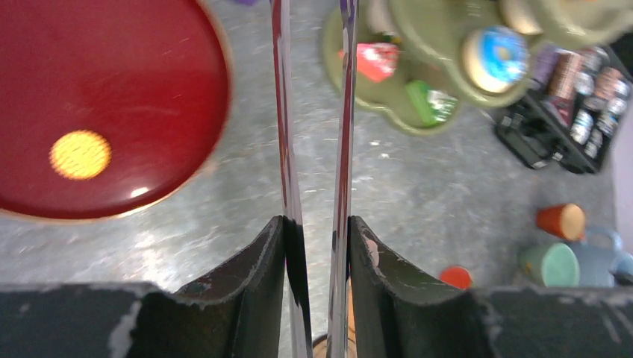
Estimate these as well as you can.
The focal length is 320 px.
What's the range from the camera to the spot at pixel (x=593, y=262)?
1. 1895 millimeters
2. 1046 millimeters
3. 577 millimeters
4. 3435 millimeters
3

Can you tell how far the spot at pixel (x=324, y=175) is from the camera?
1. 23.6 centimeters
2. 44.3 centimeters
2

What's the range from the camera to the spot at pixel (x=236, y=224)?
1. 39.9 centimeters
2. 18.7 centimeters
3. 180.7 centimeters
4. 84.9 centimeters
1

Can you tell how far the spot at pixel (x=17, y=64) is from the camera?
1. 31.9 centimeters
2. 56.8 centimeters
1

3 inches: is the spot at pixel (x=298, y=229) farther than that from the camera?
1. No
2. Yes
2

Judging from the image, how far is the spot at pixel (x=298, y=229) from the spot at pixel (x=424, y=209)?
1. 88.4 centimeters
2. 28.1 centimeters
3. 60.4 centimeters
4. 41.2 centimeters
4

